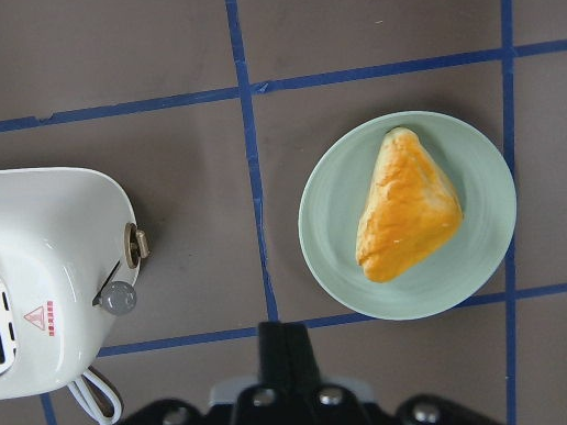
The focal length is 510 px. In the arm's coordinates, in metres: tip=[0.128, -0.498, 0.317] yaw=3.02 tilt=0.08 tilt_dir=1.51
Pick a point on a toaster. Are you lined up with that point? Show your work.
Toaster: at (55, 241)
Going straight down, the gripper lands at: (256, 174)
Offset right in the image ≈ -0.135 m
Offset up in the image ≈ -0.016 m
Image right, in the arm's axes = (cos(yaw), sin(yaw)) = (cos(3.02), sin(3.02)) = (-0.993, 0.121)
Image up, in the arm's axes = (-sin(yaw), cos(yaw)) = (-0.121, -0.993)
Move = offset right · image right + offset up · image up = -0.135 · (-0.993, 0.121) + (-0.016) · (-0.121, -0.993) = (0.136, 0.000) m
New position = tip + move = (0.128, -0.498) + (0.136, 0.000) = (0.264, -0.498) m
Length of the move = √(0.136² + 0.000²) = 0.136 m
Lined up (within 0.02 m)? 0.136 ≥ 0.02, so no
